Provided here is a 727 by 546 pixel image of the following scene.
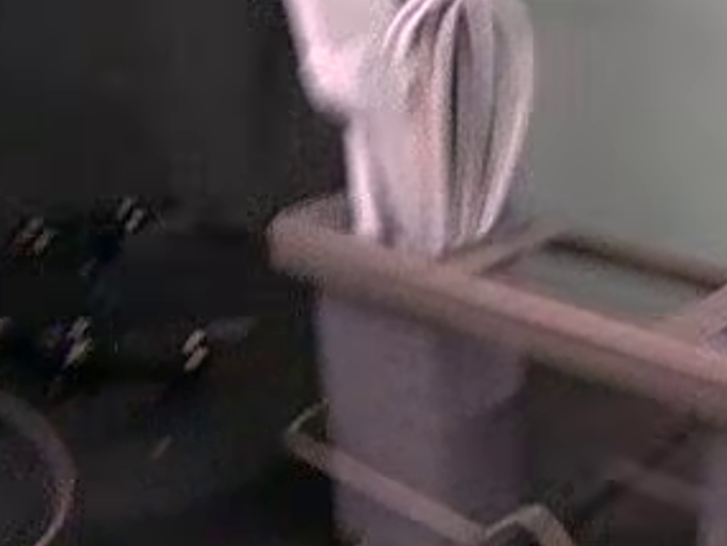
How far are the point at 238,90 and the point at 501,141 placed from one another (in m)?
0.634

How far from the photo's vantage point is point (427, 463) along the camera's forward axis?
32.9cm

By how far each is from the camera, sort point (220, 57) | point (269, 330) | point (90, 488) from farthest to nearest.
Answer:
point (220, 57)
point (269, 330)
point (90, 488)

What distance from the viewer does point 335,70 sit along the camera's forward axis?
0.309m

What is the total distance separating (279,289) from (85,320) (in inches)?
12.40

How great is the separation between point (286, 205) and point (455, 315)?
0.693m

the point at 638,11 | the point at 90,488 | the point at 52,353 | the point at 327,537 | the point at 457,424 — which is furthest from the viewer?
the point at 638,11

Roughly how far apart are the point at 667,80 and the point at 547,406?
41.4 cm

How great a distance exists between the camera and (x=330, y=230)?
1.103ft

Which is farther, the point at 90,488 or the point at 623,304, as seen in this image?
the point at 90,488

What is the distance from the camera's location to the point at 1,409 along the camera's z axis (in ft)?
1.849

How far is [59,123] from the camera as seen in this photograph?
0.869 meters

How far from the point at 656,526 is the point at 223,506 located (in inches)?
7.65

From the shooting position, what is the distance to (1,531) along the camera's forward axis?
46.9 cm

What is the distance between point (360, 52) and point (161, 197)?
64.8cm

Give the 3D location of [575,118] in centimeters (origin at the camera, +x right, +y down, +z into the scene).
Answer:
(19.7, -14.4, 91.5)

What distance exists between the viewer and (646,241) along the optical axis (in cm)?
89.9

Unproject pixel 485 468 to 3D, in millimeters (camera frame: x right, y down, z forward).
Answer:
(42, 66, 341)

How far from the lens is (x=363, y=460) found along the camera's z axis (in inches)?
13.94

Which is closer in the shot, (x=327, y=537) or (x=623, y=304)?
(x=623, y=304)

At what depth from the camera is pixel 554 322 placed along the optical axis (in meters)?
0.259

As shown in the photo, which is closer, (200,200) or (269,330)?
(269,330)

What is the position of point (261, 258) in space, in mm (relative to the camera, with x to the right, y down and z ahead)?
(-74, -11, 775)
